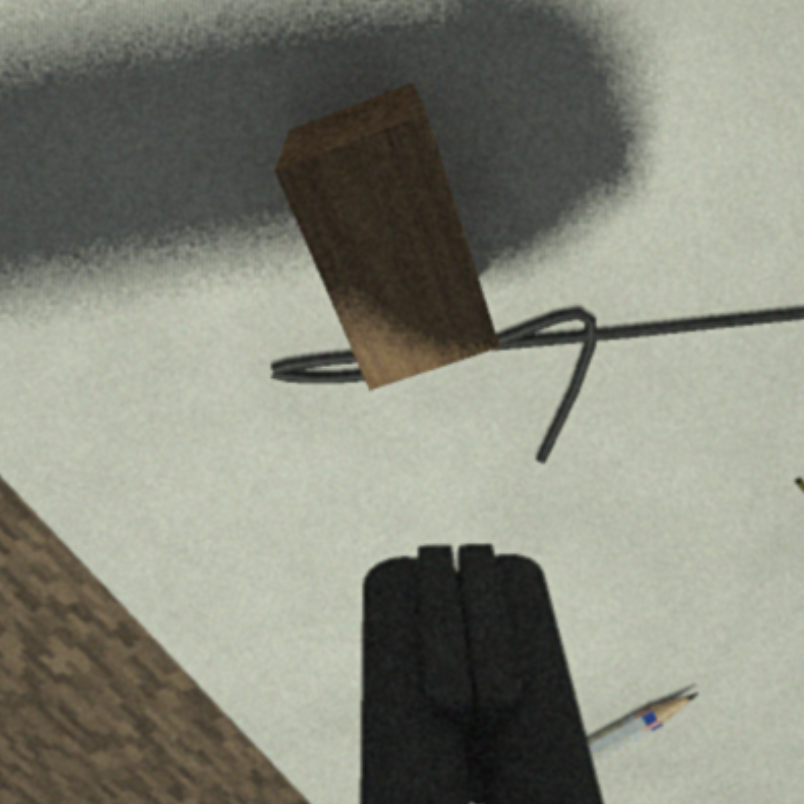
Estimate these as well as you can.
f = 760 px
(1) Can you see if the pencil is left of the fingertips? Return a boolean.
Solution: False
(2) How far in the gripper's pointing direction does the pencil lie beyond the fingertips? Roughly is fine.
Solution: 140 millimetres
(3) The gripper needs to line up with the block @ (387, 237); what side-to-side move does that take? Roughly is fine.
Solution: Left by 8 millimetres
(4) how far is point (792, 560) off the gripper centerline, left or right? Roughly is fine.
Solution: Right by 168 millimetres
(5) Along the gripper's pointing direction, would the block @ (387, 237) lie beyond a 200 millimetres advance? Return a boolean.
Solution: False
